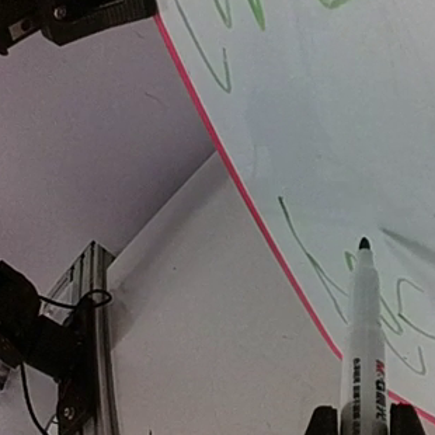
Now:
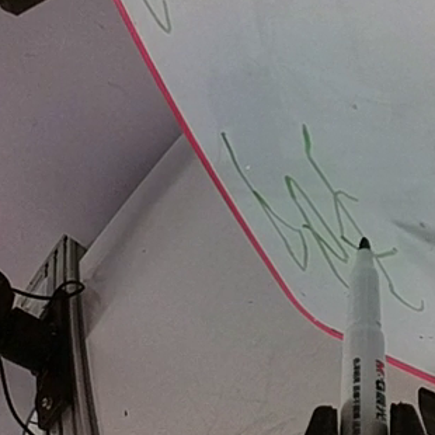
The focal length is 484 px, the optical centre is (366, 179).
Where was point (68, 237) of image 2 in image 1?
[95, 243]
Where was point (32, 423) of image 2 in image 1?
[52, 427]
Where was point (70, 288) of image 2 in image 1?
[97, 297]
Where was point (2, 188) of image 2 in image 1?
[31, 192]
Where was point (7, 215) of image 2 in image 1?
[36, 219]
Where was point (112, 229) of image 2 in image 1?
[142, 240]
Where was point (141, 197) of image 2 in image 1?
[172, 210]
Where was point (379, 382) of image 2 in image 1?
on the gripper
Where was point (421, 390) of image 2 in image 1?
out of view
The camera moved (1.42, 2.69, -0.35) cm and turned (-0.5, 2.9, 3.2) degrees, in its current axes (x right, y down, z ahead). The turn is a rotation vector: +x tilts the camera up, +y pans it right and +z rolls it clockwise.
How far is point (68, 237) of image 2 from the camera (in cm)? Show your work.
Same point in image 1: (95, 243)
Lens distortion: too large to triangulate
Depth by eye ≈ 61.2 cm
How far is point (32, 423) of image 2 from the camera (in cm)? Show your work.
Same point in image 1: (52, 427)
Lens distortion: too large to triangulate
Depth by eye ≈ 41.5 cm
